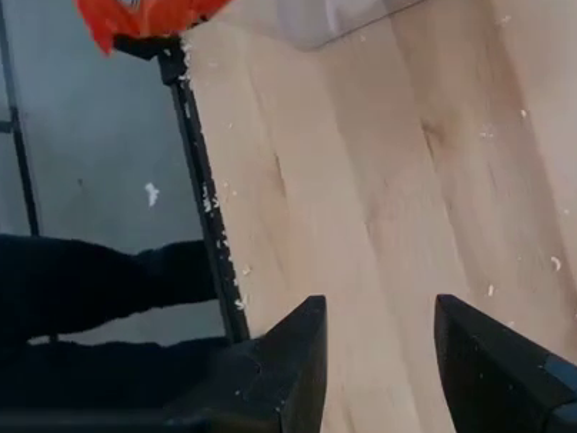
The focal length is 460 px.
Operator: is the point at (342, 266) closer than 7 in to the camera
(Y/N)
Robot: N.
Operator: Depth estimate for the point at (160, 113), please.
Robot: About 164.3 cm.
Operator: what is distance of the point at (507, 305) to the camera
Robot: About 20.9 cm.
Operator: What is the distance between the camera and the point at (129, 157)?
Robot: About 174.2 cm.
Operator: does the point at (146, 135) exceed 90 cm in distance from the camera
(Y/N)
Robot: Y.
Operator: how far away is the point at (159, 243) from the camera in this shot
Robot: About 163.4 cm.
